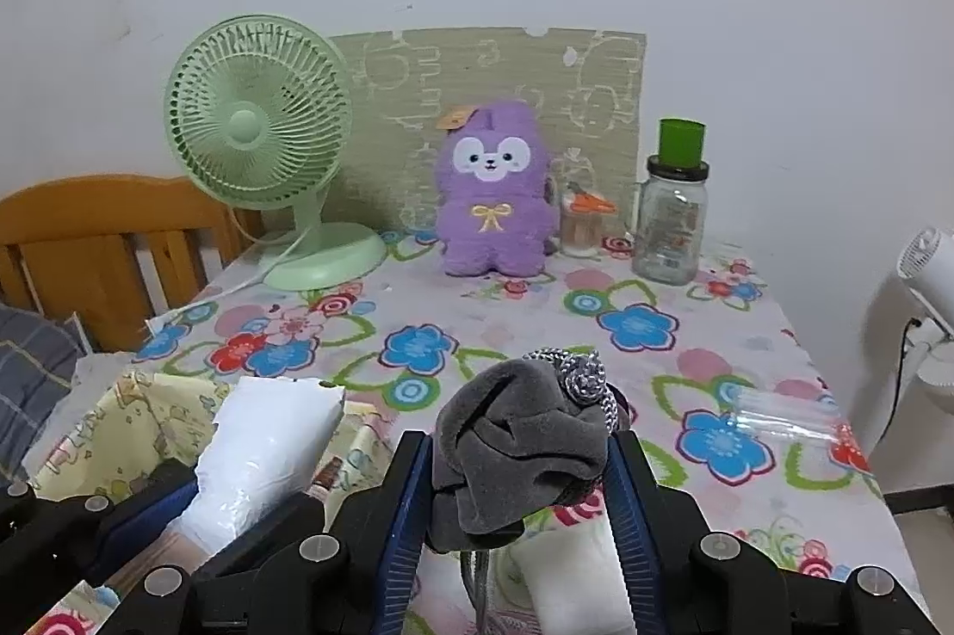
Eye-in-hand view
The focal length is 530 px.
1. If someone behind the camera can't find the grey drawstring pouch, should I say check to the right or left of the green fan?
right
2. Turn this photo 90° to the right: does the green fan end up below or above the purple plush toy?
above
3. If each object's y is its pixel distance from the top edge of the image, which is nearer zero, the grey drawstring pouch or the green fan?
the green fan
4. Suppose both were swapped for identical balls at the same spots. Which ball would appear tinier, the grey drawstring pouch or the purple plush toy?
the purple plush toy
